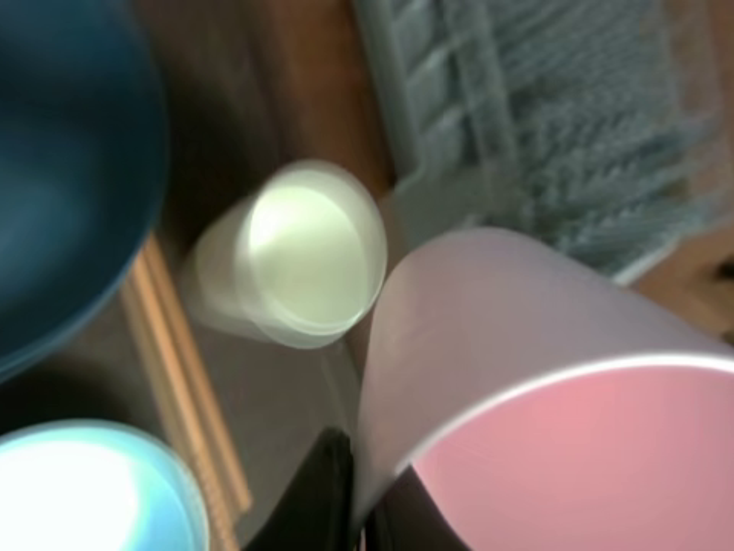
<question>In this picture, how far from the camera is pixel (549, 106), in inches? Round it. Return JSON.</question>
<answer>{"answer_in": 20}</answer>
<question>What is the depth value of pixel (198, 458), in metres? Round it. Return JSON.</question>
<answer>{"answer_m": 0.26}</answer>
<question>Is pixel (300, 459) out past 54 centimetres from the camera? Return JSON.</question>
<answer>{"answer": false}</answer>
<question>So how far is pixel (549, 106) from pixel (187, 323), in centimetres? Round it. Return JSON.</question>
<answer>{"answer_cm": 42}</answer>
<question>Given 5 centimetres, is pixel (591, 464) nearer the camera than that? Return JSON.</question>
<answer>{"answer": false}</answer>
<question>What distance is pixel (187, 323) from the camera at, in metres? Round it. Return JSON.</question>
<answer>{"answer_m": 0.27}</answer>
